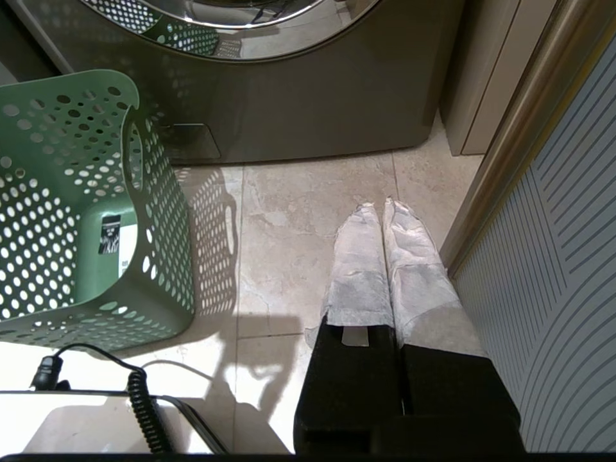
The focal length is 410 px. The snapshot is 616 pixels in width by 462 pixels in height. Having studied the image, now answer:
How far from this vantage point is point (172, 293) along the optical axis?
66.1 centimetres

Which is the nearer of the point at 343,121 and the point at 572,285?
the point at 572,285

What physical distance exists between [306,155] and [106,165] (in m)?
0.39

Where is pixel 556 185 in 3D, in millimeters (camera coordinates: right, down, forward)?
(203, -37, 320)

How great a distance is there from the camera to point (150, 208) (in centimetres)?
60.3

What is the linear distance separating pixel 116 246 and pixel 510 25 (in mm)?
823

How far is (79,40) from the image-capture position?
67.1 cm

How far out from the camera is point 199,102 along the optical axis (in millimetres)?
771

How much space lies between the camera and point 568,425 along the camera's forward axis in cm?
32.6

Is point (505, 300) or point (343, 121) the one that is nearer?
point (505, 300)

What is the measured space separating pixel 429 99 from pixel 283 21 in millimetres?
329

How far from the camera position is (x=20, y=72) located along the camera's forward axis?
75.0cm

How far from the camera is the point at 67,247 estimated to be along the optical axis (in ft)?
2.73

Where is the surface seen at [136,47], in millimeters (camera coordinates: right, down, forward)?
(-266, -287, 672)

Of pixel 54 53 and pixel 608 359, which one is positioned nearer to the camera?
pixel 608 359

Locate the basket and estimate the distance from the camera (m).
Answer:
(49,193), 0.808 m

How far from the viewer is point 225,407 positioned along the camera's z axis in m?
0.71

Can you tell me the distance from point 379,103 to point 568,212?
1.731 ft
